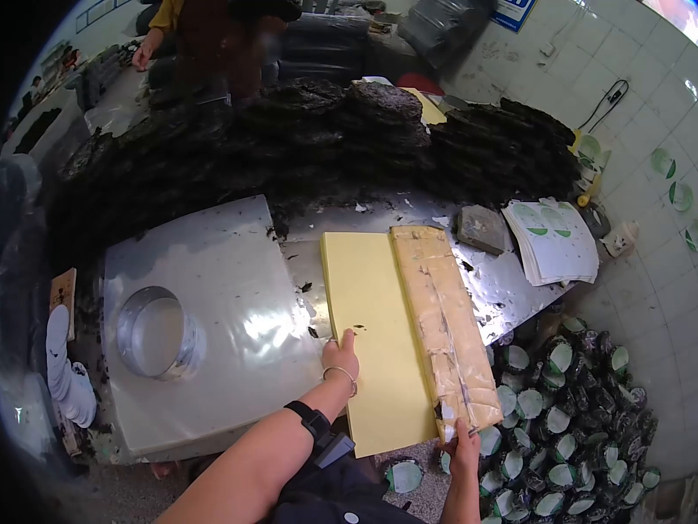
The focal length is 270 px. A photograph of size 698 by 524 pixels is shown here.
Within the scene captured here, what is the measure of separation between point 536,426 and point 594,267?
931 millimetres

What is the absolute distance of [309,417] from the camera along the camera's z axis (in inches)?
12.69

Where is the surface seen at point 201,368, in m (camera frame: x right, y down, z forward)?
(-0.300, 0.202, 0.444)

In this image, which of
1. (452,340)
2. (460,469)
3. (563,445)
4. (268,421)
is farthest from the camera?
(563,445)

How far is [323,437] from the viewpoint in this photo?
0.322m

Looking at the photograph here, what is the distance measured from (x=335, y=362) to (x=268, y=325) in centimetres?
15.8

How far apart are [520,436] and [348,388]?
48.05 inches

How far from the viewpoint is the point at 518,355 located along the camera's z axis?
116.0cm

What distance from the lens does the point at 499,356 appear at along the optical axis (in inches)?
46.93

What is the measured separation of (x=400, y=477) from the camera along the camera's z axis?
871mm

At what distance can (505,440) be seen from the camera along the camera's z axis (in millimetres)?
967

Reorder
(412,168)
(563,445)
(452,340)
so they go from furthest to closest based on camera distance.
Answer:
(563,445) > (412,168) > (452,340)

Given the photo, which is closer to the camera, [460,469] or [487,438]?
[460,469]

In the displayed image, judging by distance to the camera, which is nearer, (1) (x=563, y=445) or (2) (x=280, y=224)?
(2) (x=280, y=224)

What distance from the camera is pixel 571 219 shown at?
0.881m

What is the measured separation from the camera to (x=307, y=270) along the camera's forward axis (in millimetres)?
596

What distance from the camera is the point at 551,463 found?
32.60 inches

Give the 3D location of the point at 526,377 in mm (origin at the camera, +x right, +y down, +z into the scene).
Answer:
(925, 616, 1105)

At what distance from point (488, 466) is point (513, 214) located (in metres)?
1.271

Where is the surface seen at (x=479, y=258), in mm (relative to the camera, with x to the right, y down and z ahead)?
(366, -11, 699)

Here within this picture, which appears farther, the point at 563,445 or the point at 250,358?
the point at 563,445

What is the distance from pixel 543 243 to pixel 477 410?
0.621 metres

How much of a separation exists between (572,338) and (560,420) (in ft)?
1.723
